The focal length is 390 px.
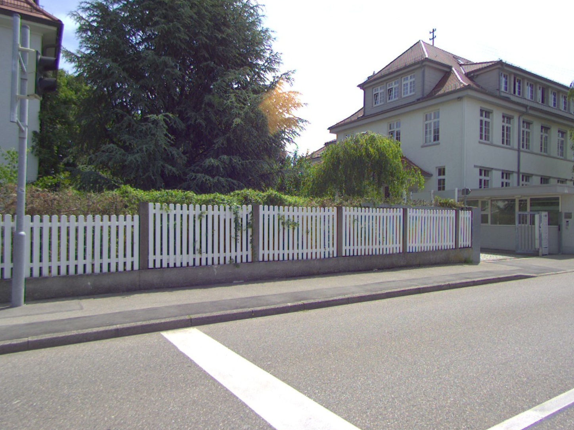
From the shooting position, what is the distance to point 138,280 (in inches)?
282

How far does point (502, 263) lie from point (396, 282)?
219 inches

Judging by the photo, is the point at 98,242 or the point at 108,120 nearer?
the point at 98,242

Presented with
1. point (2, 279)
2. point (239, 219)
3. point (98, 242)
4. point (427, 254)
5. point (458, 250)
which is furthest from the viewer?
point (458, 250)

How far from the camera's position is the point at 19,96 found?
5.78 m

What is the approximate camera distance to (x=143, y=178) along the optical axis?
1188 cm

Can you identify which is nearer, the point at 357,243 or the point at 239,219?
the point at 239,219

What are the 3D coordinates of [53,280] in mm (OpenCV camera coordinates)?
(-3933, 1059, 6345)

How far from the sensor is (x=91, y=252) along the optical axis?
746 centimetres

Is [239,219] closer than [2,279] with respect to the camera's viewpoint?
No

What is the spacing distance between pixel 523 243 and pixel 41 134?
20.0m

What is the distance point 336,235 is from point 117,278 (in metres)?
5.32

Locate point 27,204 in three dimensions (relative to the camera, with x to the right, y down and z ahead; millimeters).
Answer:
(-4533, -178, 6532)

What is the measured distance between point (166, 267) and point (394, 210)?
6626 millimetres

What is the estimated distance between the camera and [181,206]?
25.2ft

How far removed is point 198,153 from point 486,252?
39.2ft

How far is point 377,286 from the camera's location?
801 centimetres

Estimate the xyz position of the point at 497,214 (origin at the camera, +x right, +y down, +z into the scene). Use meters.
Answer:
(10.44, -0.03, 20.14)

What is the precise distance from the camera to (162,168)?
12485mm

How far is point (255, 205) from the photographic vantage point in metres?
8.62

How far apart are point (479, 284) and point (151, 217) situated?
7352mm

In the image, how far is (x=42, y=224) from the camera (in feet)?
20.8

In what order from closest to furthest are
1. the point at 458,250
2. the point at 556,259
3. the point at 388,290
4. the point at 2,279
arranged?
the point at 2,279 < the point at 388,290 < the point at 458,250 < the point at 556,259
